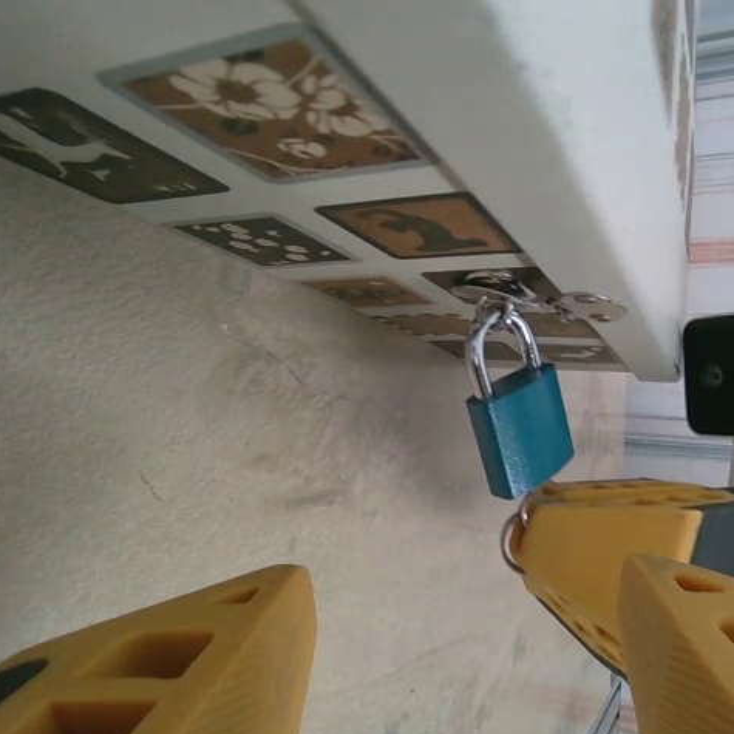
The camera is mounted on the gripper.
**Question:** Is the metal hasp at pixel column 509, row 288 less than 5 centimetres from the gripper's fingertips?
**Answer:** No.

